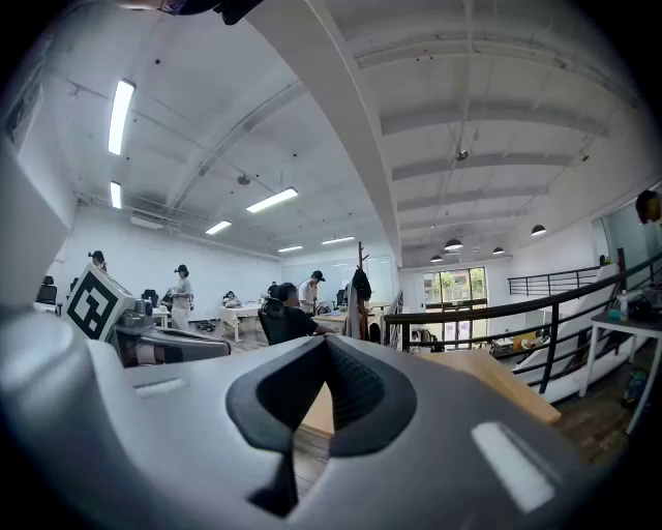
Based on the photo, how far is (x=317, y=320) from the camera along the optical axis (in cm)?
246.0

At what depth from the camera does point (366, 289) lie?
145.2 centimetres

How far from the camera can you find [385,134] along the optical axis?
6.291ft
